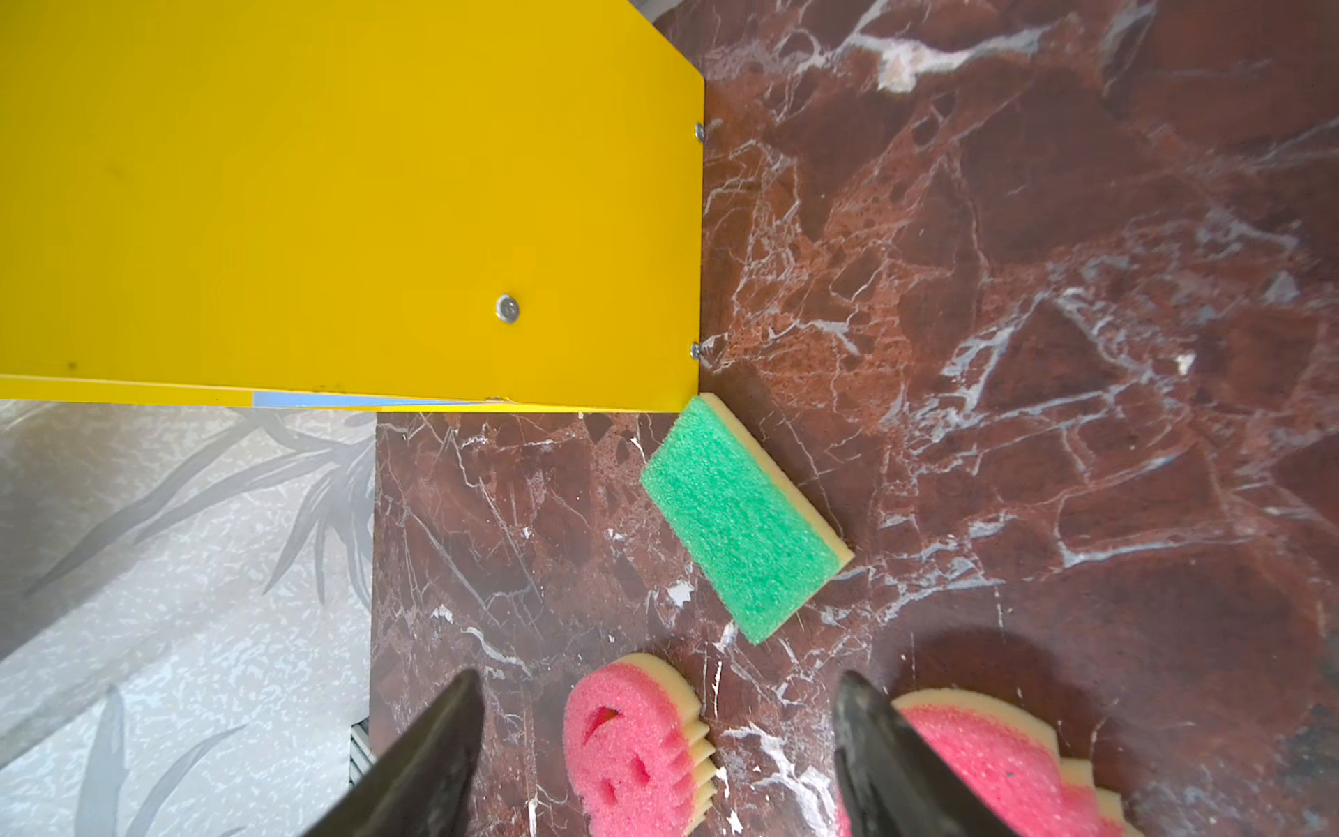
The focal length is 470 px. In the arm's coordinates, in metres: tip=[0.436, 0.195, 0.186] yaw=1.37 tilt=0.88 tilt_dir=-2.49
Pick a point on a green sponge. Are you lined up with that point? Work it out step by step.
Green sponge: at (764, 547)
Going straight down, the gripper lands at: (895, 553)
Offset right in the picture ≈ -0.058 m
Offset up in the picture ≈ -0.002 m
Picture right, in the arm's axes = (cos(yaw), sin(yaw)) = (cos(1.37), sin(1.37)) = (0.199, 0.980)
Picture up, in the arm's axes = (-sin(yaw), cos(yaw)) = (-0.980, 0.199)
Move = offset right × picture right + offset up × picture up = -0.058 × (0.199, 0.980) + (-0.002) × (-0.980, 0.199) = (-0.010, -0.057) m
Target = tip + move = (0.436, 0.195) + (-0.010, -0.057) = (0.426, 0.138) m
Distance to move = √((-0.010)² + (-0.057)²) = 0.058 m
Lined up (within 0.02 m)? 0.058 ≥ 0.02, so no
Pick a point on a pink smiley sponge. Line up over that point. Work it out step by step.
Pink smiley sponge: at (639, 751)
Going straight down, the gripper lands at: (895, 553)
Offset right in the picture ≈ -0.134 m
Offset up in the picture ≈ -0.119 m
Picture right, in the arm's axes = (cos(yaw), sin(yaw)) = (cos(1.37), sin(1.37)) = (0.199, 0.980)
Picture up, in the arm's axes = (-sin(yaw), cos(yaw)) = (-0.980, 0.199)
Move = offset right × picture right + offset up × picture up = -0.134 × (0.199, 0.980) + (-0.119) × (-0.980, 0.199) = (0.090, -0.155) m
Target = tip + move = (0.436, 0.195) + (0.090, -0.155) = (0.526, 0.040) m
Distance to move = √(0.090² + (-0.155)²) = 0.179 m
Lined up before moving (within 0.02 m)? 0.179 ≥ 0.02, so no
